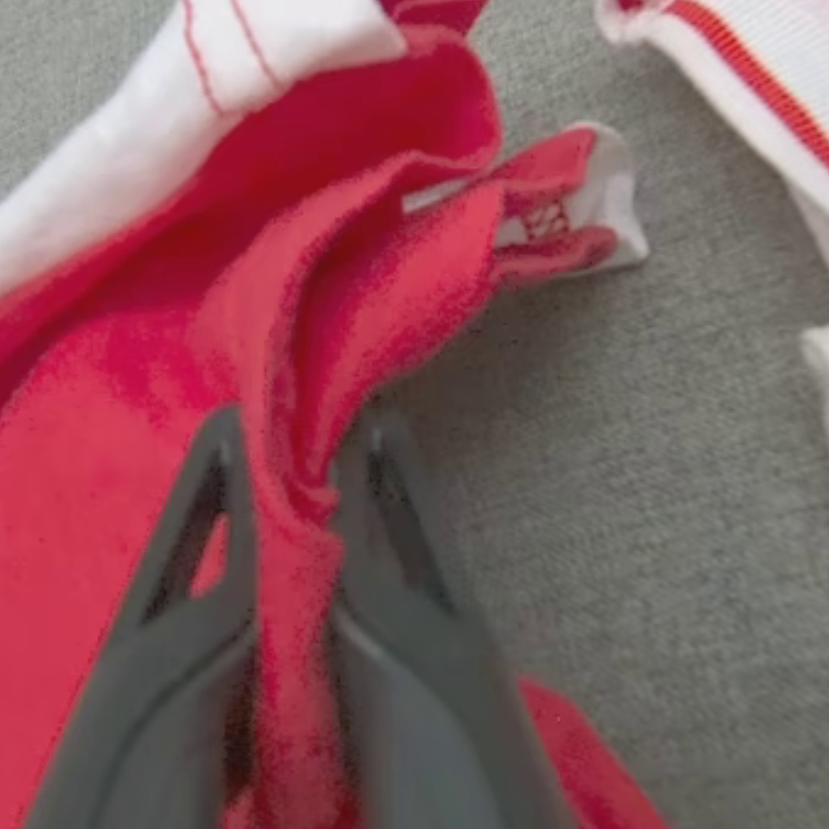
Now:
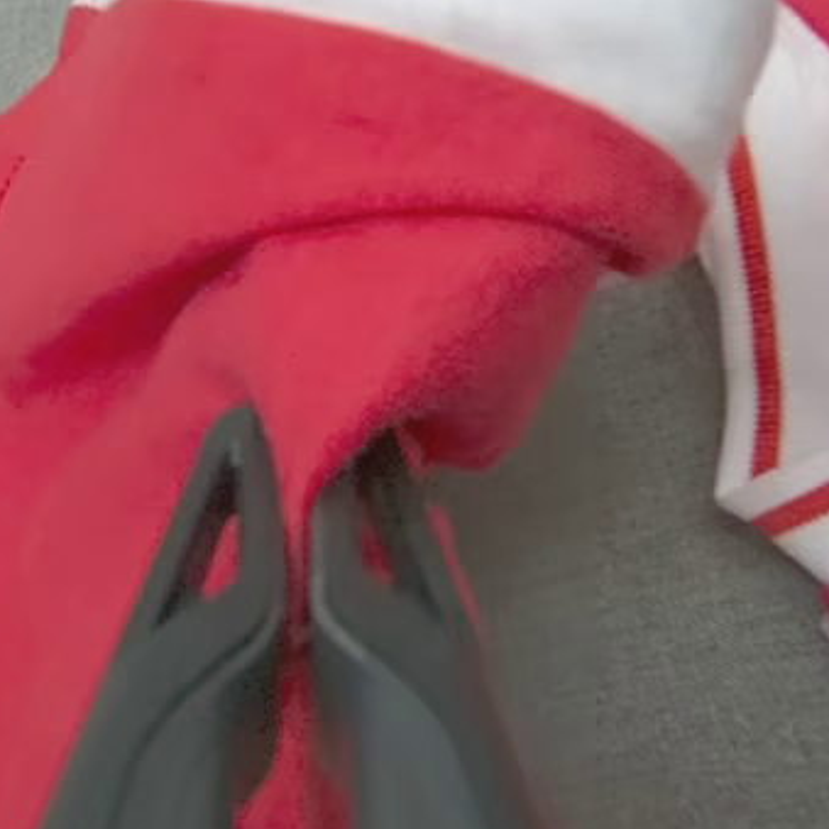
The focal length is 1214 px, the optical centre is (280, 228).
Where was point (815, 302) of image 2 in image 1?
out of view
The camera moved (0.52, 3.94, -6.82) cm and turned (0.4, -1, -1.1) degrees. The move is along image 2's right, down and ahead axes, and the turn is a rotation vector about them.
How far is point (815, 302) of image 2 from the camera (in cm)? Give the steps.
In image 1: out of view, so can't triangulate
Depth ≈ 15.0 cm
